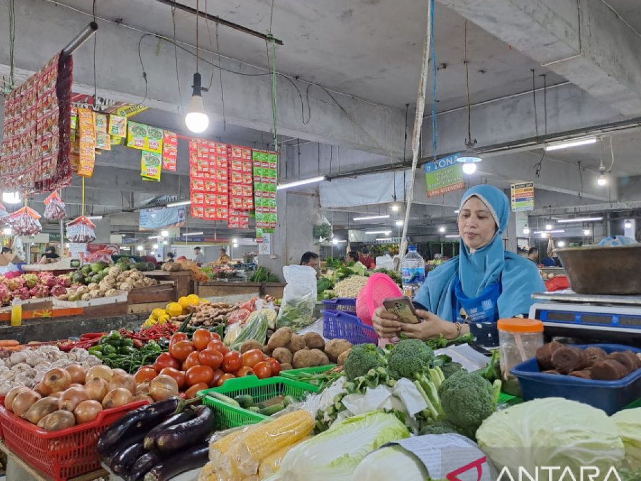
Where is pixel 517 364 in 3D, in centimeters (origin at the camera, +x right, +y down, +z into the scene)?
(58, 37, 129)

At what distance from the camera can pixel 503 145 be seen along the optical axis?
853 cm

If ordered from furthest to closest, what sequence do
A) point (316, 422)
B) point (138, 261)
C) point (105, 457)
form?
point (138, 261) > point (105, 457) > point (316, 422)

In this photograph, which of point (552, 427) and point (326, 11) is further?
point (326, 11)

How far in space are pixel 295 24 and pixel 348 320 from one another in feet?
14.6

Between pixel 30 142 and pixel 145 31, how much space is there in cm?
249

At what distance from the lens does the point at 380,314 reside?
2339mm

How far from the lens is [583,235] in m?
29.7

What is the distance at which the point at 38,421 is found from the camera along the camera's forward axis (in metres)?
2.35

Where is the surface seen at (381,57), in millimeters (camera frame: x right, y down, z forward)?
(977, -2934, 7104)

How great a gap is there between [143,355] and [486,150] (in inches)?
299

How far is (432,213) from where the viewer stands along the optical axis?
24.4 m

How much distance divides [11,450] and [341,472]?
8.23 ft

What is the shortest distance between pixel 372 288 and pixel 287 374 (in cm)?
79

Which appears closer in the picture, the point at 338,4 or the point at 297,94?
the point at 338,4

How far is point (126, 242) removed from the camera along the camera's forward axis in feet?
132

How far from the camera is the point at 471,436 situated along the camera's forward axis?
114 centimetres

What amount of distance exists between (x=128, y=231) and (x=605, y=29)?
3415cm

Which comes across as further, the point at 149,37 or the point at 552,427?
the point at 149,37

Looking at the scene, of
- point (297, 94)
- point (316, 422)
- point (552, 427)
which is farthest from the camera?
point (297, 94)

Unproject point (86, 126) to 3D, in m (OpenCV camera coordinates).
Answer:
(-3.29, -1.60, 6.34)

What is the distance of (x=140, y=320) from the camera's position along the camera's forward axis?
21.6 ft

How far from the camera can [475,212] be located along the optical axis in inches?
114
